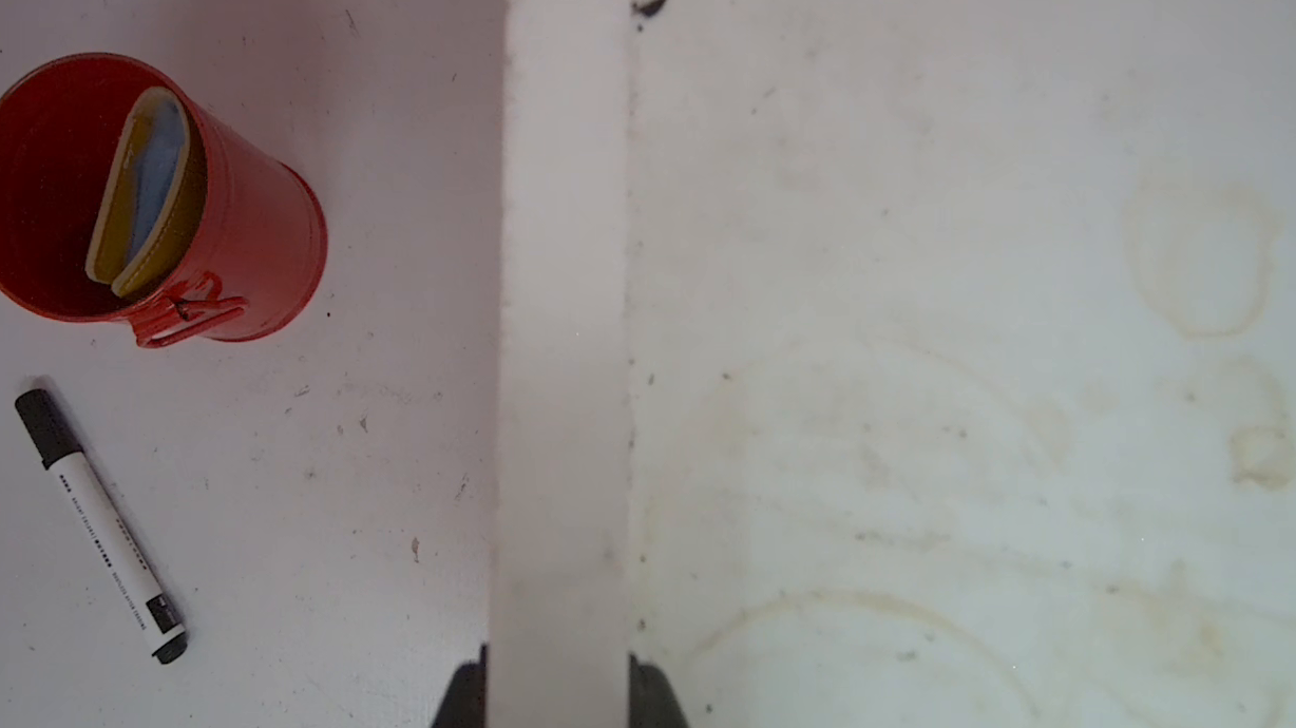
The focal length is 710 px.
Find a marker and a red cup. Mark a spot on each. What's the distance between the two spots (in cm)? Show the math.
Marker: pixel (63, 459), depth ≈ 35.7 cm
Red cup: pixel (240, 283), depth ≈ 29.5 cm
Gap across the image ≈ 14.2 cm
Depth gap = 35.7 − 29.5 = 6.2 cm
Straight-line distance = √(gap across the image² + depth gap²) = √(14.2² + 6.2²) = 15.5 cm
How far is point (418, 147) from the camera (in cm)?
36.9
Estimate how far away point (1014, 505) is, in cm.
10.7
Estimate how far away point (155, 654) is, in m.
0.34
